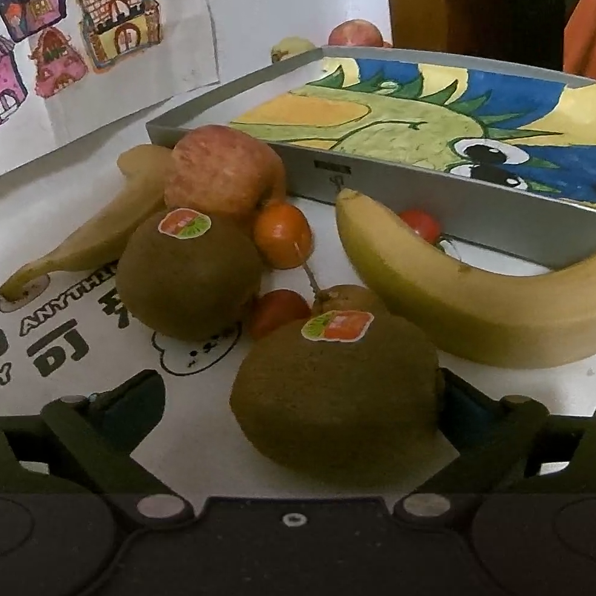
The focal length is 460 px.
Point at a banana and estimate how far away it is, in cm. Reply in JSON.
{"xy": [556, 318], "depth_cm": 13.6}
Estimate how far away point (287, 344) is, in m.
0.129
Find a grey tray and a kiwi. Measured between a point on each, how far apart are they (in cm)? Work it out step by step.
Grey tray: at (553, 233), depth ≈ 17.7 cm
Kiwi: at (193, 288), depth ≈ 17.3 cm
Difference across the image ≈ 15.5 cm
Depth difference = 17.7 - 17.3 = 0.4 cm
Total distance = sqrt(difference across the image^2 + depth difference^2) = sqrt(15.5^2 + 0.4^2) = 15.5 cm
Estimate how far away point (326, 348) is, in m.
0.124
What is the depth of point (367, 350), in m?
0.122
